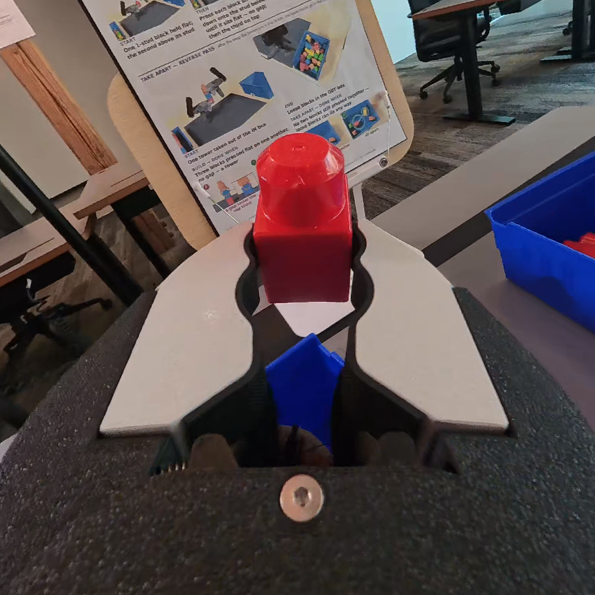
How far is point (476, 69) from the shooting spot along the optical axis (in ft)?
6.94

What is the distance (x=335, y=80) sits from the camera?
16.16 inches

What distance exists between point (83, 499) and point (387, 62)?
520 mm

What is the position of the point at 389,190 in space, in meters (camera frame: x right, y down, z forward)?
(0.575, -0.677, 2.136)

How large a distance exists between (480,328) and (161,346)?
71mm

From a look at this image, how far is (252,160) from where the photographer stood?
1.356 feet

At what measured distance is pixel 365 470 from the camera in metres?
0.06

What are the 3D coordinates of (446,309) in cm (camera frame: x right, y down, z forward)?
(3.6, 0.2, 8.7)

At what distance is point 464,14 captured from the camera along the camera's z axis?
1.94 m

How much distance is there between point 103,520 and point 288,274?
84mm

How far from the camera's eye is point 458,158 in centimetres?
208.3

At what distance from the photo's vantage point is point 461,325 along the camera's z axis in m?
0.08

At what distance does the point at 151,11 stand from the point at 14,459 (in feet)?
1.46

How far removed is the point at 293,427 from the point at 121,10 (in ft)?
1.50

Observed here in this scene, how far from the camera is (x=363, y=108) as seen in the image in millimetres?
432

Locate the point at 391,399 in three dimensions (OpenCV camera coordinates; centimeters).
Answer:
(1.8, 1.8, 7.0)

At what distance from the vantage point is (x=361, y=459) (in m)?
0.34
